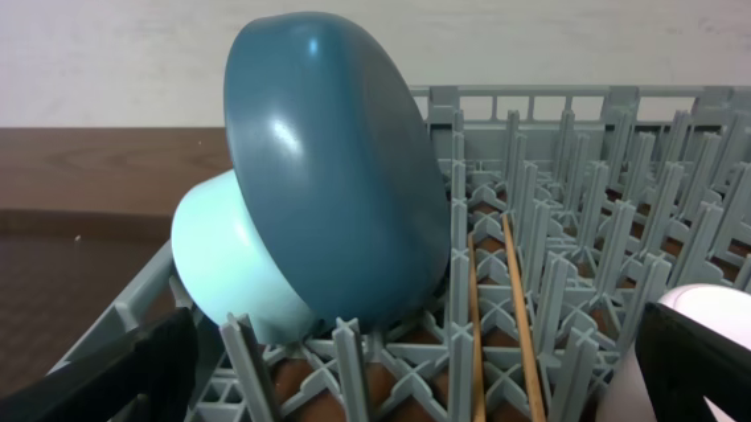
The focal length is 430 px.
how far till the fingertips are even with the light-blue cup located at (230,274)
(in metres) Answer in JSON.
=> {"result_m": 0.11}
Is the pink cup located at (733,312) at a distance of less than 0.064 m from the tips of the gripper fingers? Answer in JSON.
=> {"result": false}
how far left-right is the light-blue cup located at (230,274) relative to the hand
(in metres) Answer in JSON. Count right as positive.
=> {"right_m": -0.10}
